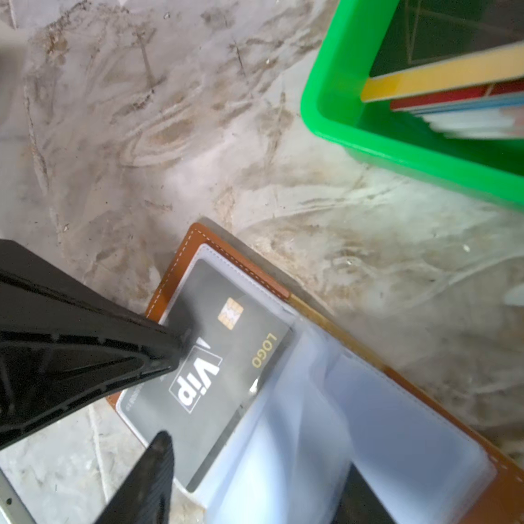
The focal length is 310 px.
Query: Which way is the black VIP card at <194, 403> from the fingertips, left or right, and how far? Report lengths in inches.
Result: Left 0.9 inches.
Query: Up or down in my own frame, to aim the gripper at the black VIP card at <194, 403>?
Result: Down.
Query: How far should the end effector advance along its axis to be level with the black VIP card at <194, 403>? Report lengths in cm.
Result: About 3.8 centimetres.
